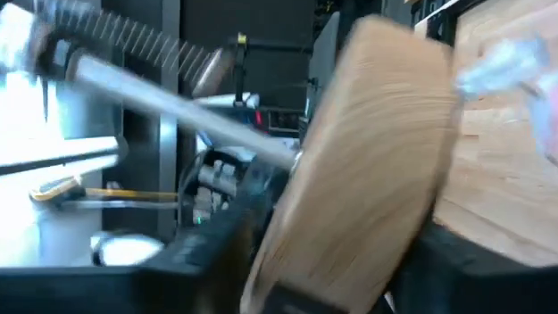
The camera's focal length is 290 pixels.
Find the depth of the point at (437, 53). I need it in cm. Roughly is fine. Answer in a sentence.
The photo places the point at (437, 53) at a depth of 8 cm.

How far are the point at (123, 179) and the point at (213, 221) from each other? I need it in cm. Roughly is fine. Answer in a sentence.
In the real scene, the point at (123, 179) and the point at (213, 221) are separated by 376 cm, point to point.

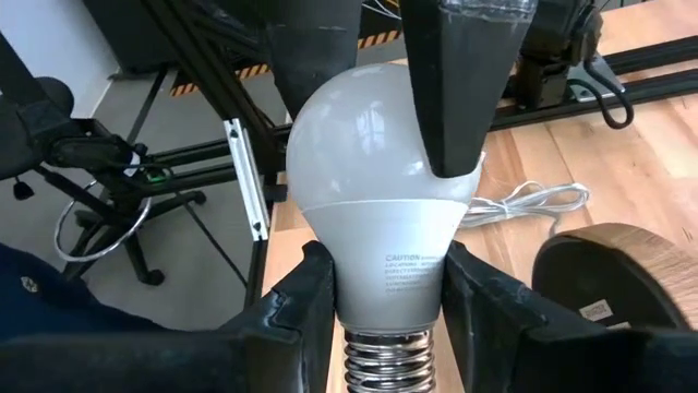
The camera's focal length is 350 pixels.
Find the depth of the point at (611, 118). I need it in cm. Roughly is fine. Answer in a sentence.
The photo places the point at (611, 118) at a depth of 39 cm.

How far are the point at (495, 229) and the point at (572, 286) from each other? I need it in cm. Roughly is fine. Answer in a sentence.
In the real scene, the point at (495, 229) and the point at (572, 286) are separated by 14 cm, point to point.

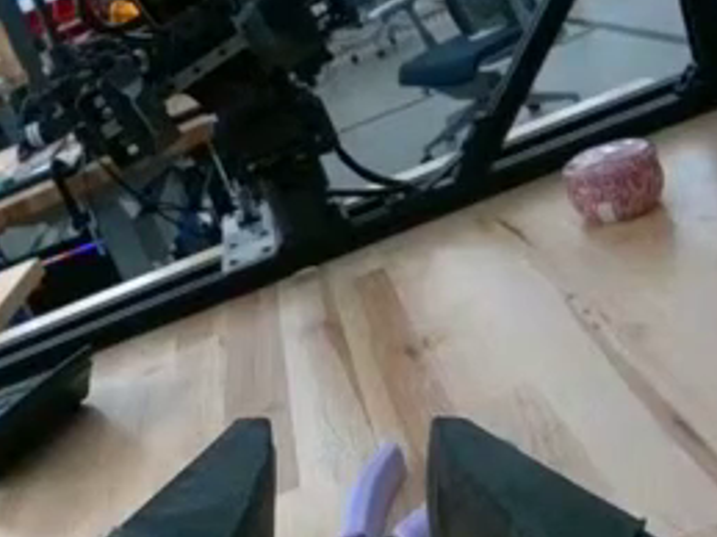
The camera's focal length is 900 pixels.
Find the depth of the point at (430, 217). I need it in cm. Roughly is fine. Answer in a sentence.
The photo places the point at (430, 217) at a depth of 78 cm.

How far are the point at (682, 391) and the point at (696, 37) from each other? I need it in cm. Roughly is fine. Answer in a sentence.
In the real scene, the point at (682, 391) and the point at (696, 37) are separated by 44 cm, point to point.

